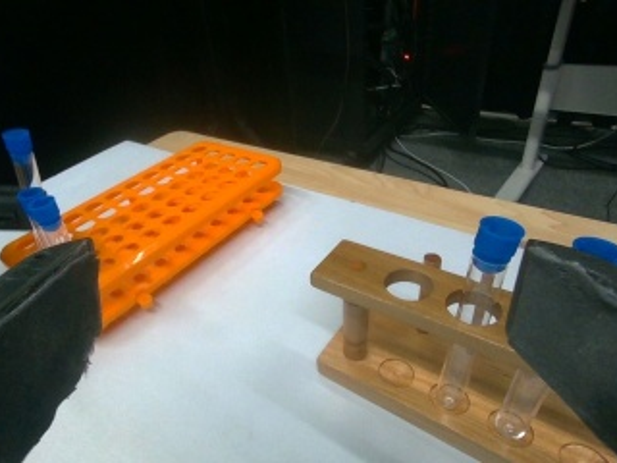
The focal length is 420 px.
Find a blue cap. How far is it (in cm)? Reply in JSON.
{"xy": [500, 234], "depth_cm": 16.2}
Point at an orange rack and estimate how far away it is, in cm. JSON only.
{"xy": [162, 217], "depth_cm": 35.8}
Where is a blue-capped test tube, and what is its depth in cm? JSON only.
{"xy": [29, 178], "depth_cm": 28.1}
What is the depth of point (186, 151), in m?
0.47
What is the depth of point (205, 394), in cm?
26.6
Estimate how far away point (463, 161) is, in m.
1.72
